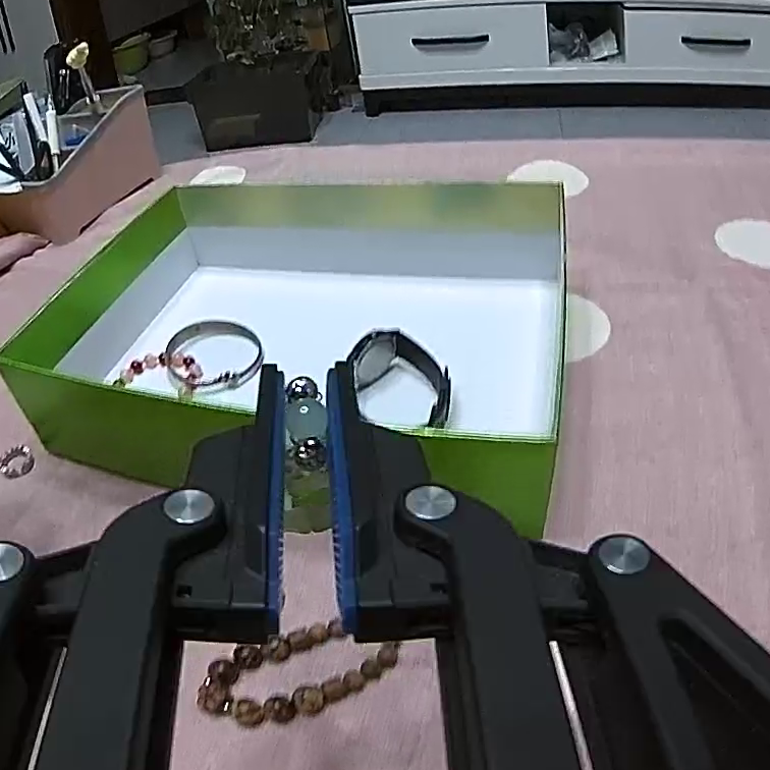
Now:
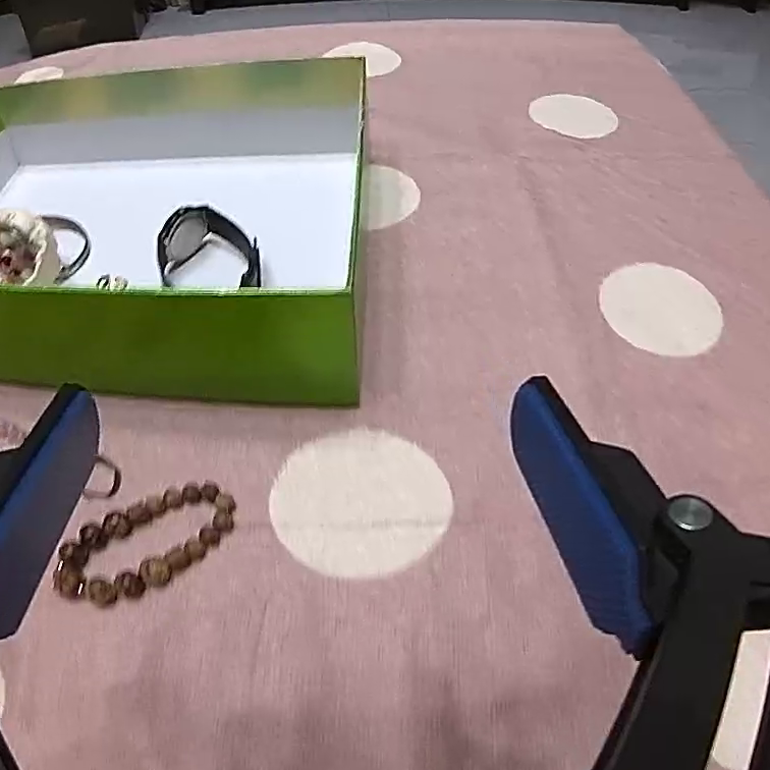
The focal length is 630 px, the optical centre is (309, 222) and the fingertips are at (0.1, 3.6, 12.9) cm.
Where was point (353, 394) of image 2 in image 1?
[538, 534]
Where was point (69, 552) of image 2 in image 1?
[220, 669]
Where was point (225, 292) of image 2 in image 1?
[426, 431]
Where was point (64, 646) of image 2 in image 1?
[198, 760]
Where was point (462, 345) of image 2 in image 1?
[647, 486]
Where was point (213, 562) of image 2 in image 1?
[371, 696]
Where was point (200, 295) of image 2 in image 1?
[398, 432]
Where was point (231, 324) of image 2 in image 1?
[427, 462]
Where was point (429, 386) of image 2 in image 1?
[611, 527]
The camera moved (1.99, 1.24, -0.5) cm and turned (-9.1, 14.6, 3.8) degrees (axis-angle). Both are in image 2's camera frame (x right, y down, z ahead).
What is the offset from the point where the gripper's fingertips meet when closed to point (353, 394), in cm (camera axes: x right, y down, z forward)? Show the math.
Match in image 1: (538, 534)
Lens distortion: too large to triangulate
Depth by eye: about 26.3 cm
Right of the camera: about 1.9 cm
Down from the camera: about 7.4 cm
Offset = (right, down, depth) - fingertips = (1.9, 7.4, 26.3) - (0.1, 3.6, 12.9) = (1.8, 3.8, 13.4) cm
If I closed now, would that point be between the fingertips? no
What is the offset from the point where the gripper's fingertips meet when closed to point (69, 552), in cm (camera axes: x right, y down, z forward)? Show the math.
Match in image 1: (220, 669)
Lens distortion: too large to triangulate
Depth by eye: about 21.3 cm
Right of the camera: about -9.6 cm
Down from the camera: about 13.2 cm
Offset = (right, down, depth) - fingertips = (-9.6, 13.2, 21.3) - (0.1, 3.6, 12.9) = (-9.7, 9.6, 8.4) cm
If I closed now, would that point be between the fingertips? no
